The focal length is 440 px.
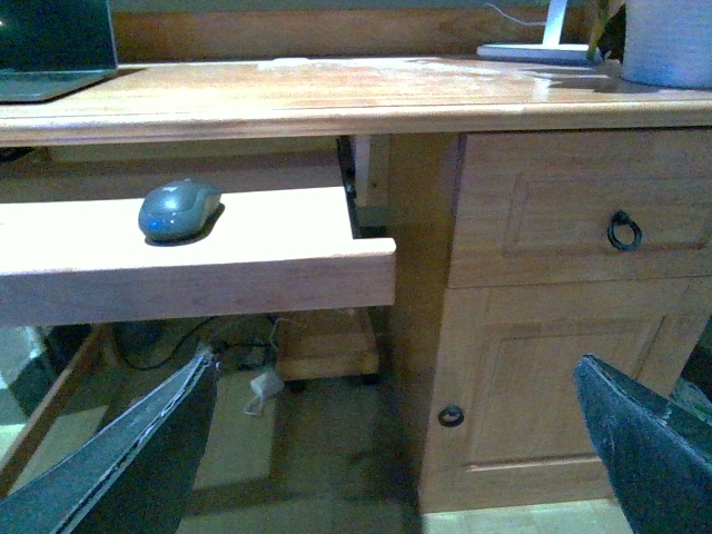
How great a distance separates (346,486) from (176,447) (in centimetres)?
98.6

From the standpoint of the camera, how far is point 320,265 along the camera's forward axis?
31.3cm

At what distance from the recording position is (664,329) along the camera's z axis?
0.65 meters

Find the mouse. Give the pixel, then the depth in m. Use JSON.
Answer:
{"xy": [177, 209], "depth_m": 0.352}

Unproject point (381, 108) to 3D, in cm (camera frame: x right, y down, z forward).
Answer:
(2.5, -16.5, 44.6)

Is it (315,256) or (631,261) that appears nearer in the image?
(315,256)

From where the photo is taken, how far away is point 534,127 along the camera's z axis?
1.490ft

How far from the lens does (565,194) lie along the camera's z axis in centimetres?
50.7

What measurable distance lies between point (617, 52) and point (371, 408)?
92.4 cm

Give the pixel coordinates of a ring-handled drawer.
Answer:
[623, 230]

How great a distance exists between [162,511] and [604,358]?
732 millimetres

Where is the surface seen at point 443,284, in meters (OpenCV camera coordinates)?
(0.116, 0.016, 0.591)

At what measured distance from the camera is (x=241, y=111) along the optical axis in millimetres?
439

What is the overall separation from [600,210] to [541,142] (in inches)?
4.89

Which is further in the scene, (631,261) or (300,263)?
(631,261)

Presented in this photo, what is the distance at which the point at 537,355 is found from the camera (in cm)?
66.1

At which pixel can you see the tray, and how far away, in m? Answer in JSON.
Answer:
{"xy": [246, 261], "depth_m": 0.310}

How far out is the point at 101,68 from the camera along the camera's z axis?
68.9cm

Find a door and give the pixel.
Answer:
(557, 391)

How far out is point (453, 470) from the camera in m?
0.81

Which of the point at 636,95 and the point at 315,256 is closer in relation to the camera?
the point at 315,256
